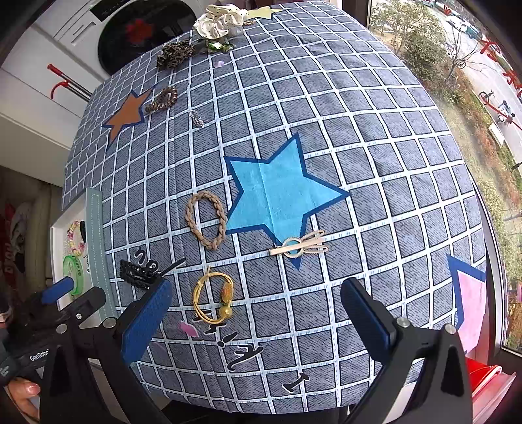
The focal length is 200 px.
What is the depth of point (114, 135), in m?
0.29
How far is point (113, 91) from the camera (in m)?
0.34
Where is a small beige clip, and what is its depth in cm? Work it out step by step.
Position in the image: (310, 243)
Endpoints: (269, 254), (324, 240)
Apparent size = √((324 − 269)² + (254 − 240)²) = 57 px
Physical size ≈ 5.3 cm
Distance from the camera = focal length × physical size ÷ apparent size = 200 × 5.3 ÷ 57 = 18.6 cm
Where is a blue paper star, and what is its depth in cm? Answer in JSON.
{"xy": [278, 196], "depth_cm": 19.8}
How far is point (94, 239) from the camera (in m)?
0.23
